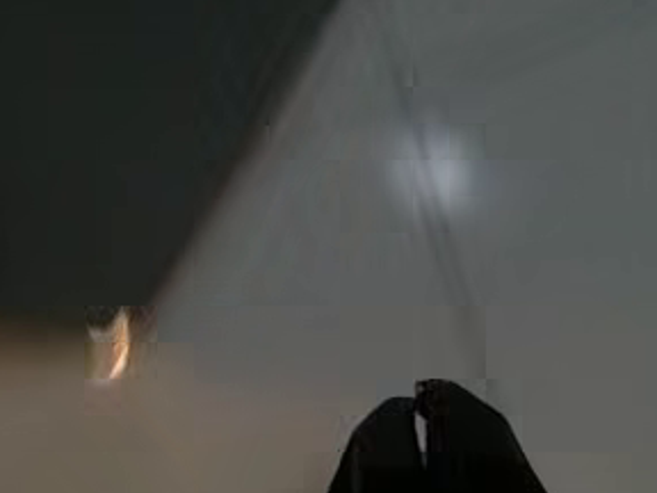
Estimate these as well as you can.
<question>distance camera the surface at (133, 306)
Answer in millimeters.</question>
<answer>893</answer>
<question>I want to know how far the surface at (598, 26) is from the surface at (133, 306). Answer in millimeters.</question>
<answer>508</answer>
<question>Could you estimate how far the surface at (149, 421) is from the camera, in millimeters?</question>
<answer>883</answer>
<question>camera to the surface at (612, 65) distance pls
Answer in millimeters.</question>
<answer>801</answer>
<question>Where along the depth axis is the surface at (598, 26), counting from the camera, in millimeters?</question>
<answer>813</answer>
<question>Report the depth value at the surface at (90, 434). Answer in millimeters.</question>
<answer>907</answer>
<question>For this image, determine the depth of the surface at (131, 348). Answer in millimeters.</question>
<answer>910</answer>
